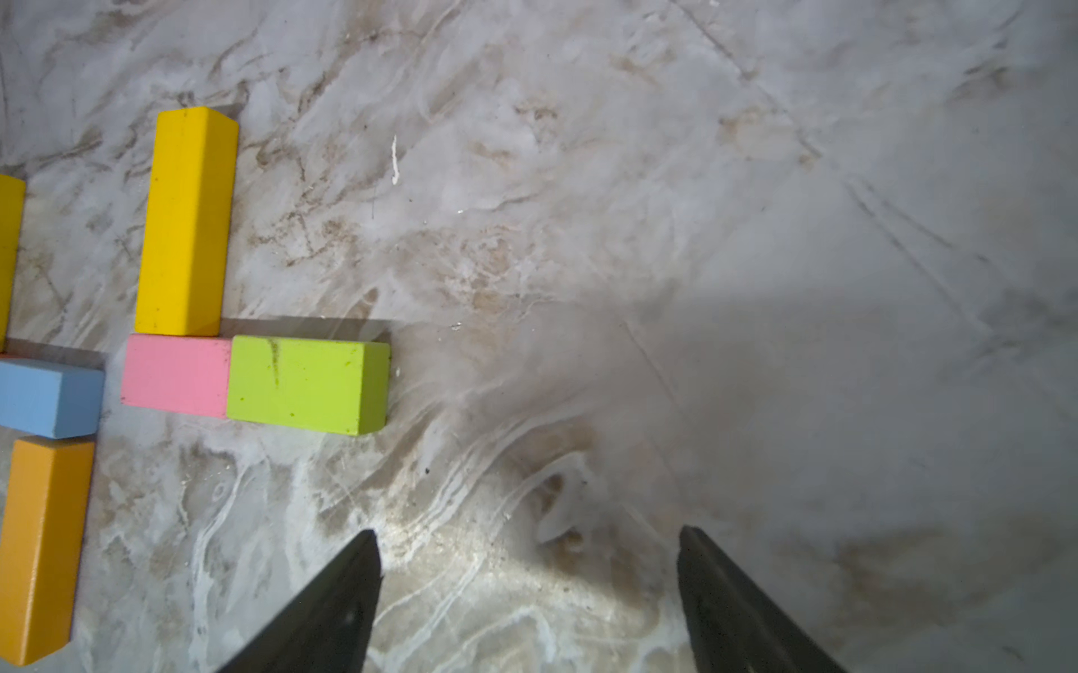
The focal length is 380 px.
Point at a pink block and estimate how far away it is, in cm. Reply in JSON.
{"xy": [174, 368], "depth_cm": 15.1}
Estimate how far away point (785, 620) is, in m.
0.066
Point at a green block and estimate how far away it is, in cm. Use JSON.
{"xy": [309, 384], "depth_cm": 13.3}
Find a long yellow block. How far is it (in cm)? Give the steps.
Pixel: (192, 174)
Opposite edges: (175, 335), (200, 107)
Size in the image = sqrt((200 - 175)^2 + (335 - 107)^2) = 229 px
Physical size: about 8.9 cm
Distance from the camera = focal length * physical size / size in the image = 380 * 8.9 / 229 = 14.8 cm
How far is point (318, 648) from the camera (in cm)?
6.9
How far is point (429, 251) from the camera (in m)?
0.141
